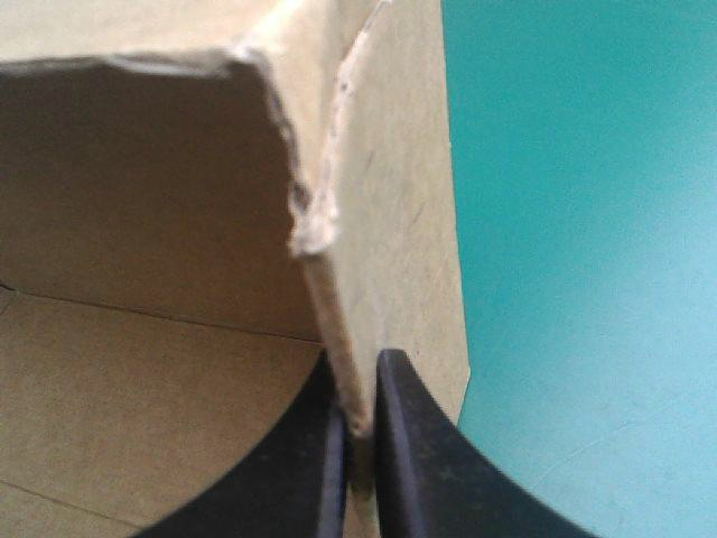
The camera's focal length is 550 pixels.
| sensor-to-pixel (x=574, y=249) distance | 272 millimeters. |
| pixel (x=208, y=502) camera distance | 65 millimeters. |
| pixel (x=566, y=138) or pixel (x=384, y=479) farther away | Pixel (x=566, y=138). |
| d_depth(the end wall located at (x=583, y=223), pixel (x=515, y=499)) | 212 millimeters. |
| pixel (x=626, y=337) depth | 240 millimeters. |
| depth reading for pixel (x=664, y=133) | 300 millimeters. |
